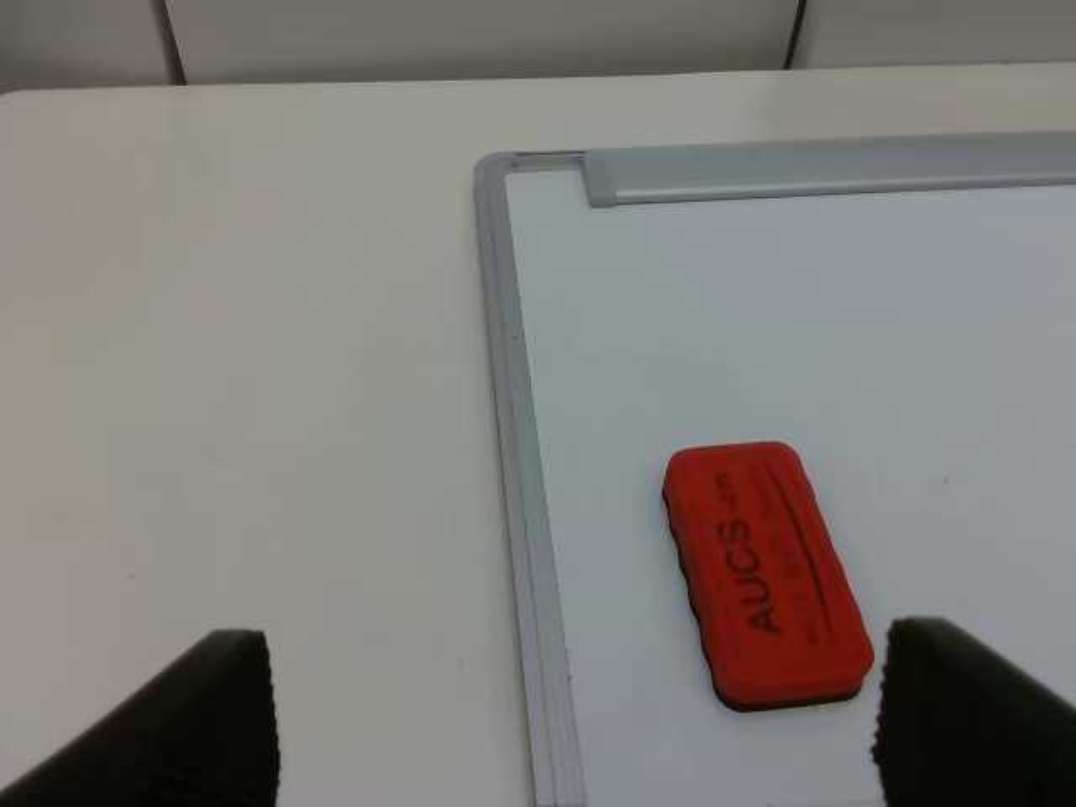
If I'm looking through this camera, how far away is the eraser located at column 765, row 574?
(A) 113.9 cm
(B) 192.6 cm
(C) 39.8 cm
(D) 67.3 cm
(C)
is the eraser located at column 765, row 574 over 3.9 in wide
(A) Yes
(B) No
(B)
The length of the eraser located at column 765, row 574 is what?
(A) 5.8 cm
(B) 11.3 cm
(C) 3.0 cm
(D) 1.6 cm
(B)
